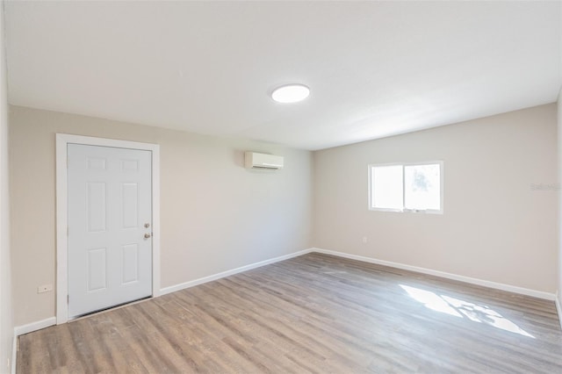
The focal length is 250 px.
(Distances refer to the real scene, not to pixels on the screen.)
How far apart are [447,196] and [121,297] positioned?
4891mm

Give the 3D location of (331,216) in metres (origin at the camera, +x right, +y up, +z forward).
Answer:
(1.12, -0.65, 5.66)

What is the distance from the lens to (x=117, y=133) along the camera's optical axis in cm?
321

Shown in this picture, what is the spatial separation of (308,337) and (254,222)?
8.30 ft

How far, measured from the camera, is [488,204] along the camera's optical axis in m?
3.65

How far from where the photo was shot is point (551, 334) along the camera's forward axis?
8.10 ft

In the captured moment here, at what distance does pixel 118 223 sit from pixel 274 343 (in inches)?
94.5

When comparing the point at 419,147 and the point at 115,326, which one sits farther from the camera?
the point at 419,147

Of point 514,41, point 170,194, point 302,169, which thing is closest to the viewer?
point 514,41

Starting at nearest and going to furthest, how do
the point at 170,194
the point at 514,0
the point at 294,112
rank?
the point at 514,0, the point at 294,112, the point at 170,194

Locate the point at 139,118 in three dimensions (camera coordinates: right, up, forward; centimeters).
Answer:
(-175, 85, 314)

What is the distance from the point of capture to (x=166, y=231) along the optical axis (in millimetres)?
3633

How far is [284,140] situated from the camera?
4.66 meters

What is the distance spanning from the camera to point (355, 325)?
106 inches

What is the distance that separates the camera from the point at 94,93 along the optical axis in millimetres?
2377

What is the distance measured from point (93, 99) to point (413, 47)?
2.88 meters

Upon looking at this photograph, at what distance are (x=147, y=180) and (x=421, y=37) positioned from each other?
3395 mm

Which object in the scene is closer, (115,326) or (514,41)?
(514,41)

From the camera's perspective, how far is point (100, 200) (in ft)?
10.2

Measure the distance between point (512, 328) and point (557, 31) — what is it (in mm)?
2665

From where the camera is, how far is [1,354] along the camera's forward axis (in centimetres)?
129

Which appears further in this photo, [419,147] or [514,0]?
[419,147]

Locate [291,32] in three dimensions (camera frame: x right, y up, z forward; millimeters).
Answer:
(68, 959, 1573)
